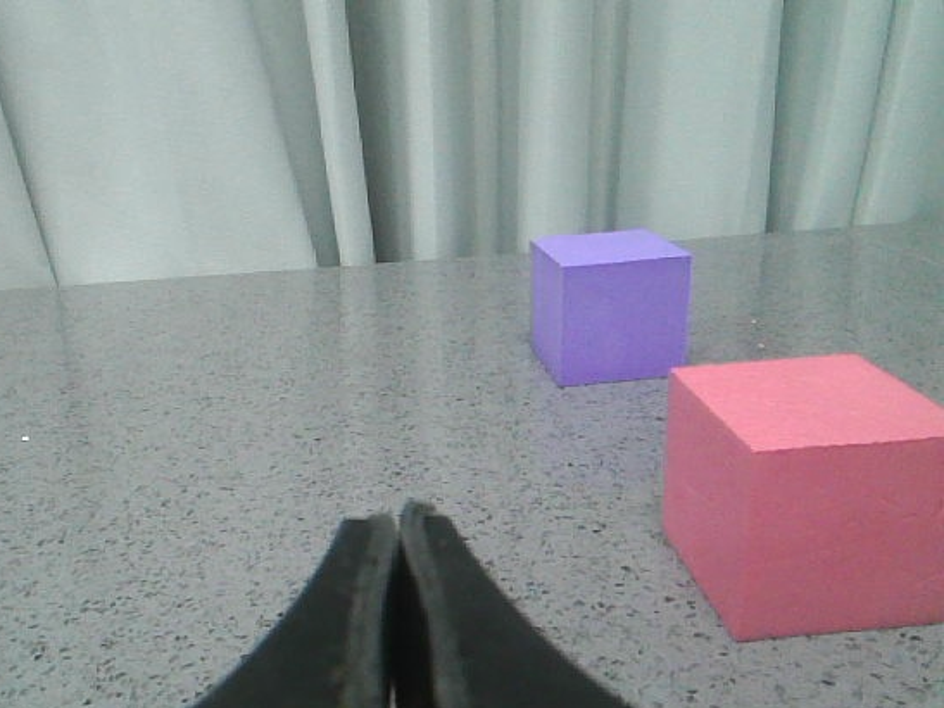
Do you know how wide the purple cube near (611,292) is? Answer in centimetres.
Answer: 7.5 cm.
